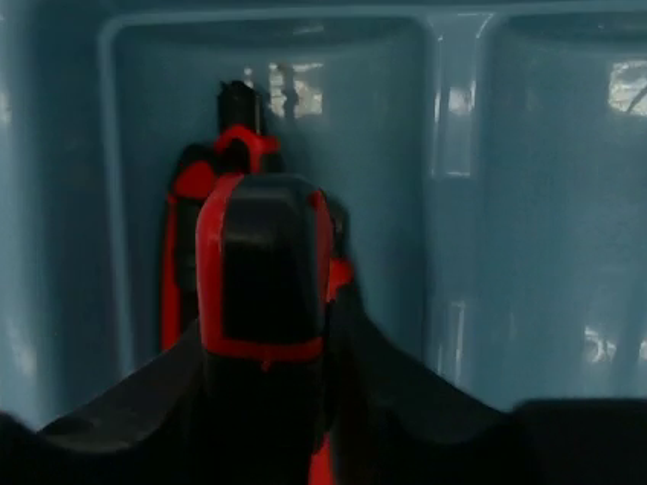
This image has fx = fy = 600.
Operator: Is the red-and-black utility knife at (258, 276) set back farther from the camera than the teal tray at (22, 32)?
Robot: No
